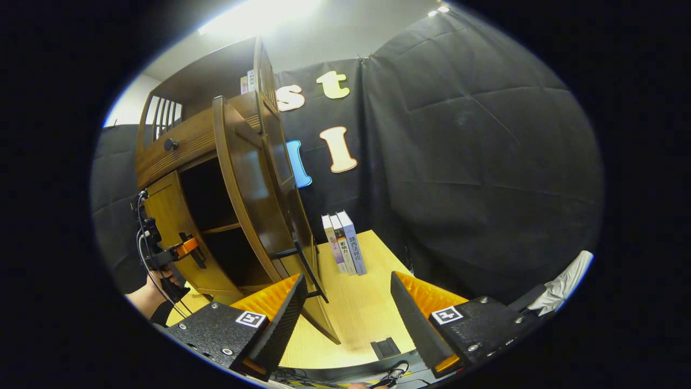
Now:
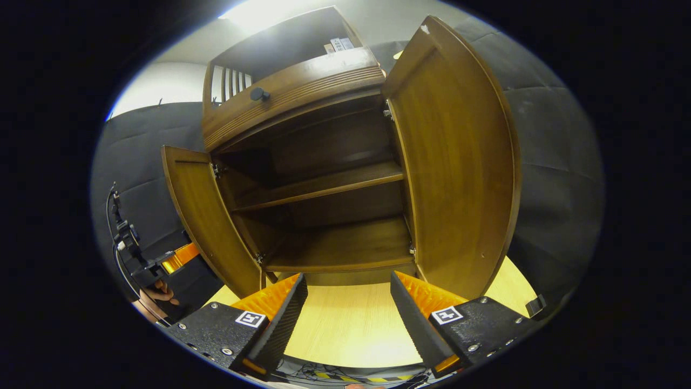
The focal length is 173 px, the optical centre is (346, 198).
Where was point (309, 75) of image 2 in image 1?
[207, 126]
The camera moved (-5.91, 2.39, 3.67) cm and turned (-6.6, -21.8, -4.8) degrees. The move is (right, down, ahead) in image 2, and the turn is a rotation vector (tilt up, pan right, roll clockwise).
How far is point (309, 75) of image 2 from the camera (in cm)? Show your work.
In image 1: (207, 126)
Lens distortion: too large to triangulate
Depth ≈ 14.8 cm
